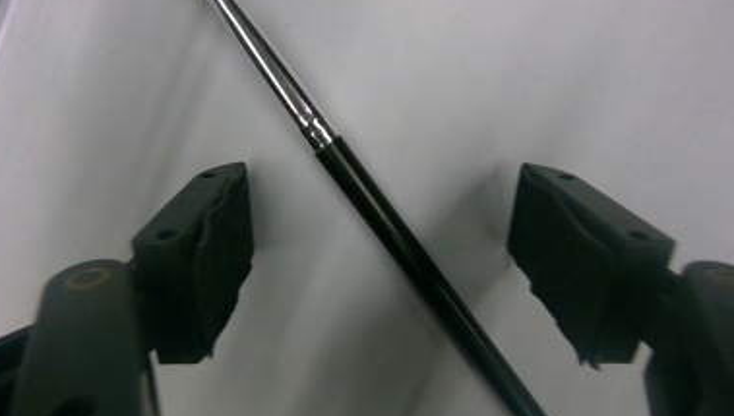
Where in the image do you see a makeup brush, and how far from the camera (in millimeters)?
[399,238], 107 millimeters

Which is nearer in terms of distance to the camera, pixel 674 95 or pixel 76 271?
pixel 76 271

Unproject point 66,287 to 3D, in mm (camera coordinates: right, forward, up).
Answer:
(-44, 59, -12)

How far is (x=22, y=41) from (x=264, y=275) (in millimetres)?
79

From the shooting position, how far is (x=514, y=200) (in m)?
0.106

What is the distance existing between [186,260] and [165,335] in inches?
0.54

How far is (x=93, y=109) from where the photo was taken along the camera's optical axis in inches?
3.87

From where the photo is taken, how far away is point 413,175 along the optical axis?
106 mm

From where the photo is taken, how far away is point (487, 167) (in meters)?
0.107

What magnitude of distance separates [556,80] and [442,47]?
0.097ft

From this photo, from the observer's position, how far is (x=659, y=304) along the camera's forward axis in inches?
2.54

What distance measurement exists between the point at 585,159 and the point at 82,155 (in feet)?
0.412

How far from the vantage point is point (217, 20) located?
0.318ft

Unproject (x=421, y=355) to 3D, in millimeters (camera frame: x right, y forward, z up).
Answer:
(15, 115, -40)

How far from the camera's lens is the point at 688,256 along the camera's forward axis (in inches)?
4.52

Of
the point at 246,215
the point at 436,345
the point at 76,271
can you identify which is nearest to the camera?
the point at 76,271

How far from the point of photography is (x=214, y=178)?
8.6 cm
